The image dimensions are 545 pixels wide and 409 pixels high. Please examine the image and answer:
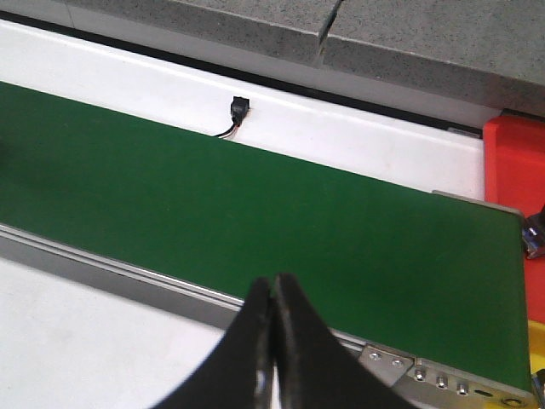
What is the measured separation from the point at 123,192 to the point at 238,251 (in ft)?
0.378

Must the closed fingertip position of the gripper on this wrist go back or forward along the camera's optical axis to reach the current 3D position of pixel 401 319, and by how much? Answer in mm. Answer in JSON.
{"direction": "forward", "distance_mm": 185}

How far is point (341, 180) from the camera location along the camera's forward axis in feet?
1.237

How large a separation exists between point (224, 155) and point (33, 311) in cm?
21.3

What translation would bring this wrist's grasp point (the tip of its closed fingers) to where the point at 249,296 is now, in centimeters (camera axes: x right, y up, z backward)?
(-0.8, 0.8, 1.7)

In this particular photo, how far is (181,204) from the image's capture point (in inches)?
13.96

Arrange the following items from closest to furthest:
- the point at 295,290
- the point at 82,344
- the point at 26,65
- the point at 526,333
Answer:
the point at 295,290 < the point at 526,333 < the point at 82,344 < the point at 26,65

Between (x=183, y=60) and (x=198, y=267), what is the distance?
36.7cm

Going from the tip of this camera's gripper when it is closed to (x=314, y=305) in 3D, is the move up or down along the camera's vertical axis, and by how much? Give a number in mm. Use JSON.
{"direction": "down", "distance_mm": 48}

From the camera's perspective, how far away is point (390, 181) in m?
0.471

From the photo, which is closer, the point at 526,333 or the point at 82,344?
the point at 526,333

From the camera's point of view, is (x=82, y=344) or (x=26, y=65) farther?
(x=26, y=65)

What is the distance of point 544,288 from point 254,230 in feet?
0.924

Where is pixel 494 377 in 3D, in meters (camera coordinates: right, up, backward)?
(0.148, -0.121, -0.279)

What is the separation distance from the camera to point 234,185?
14.54 inches

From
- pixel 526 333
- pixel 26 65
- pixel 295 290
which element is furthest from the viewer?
pixel 26 65

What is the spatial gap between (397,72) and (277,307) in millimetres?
441

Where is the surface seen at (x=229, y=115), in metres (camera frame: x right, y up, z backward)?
(-0.051, 0.099, -0.525)

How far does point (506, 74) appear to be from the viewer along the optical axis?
444 mm

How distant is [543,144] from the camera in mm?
493

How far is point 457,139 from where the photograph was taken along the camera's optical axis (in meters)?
0.516

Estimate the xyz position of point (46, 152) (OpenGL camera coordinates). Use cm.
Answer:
(-20.2, 3.8, -38.3)

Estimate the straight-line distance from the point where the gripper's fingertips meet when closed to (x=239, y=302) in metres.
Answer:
0.196

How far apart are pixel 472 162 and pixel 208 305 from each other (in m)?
0.353

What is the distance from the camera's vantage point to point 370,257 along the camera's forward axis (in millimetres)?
331

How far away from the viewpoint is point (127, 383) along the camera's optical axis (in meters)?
0.332
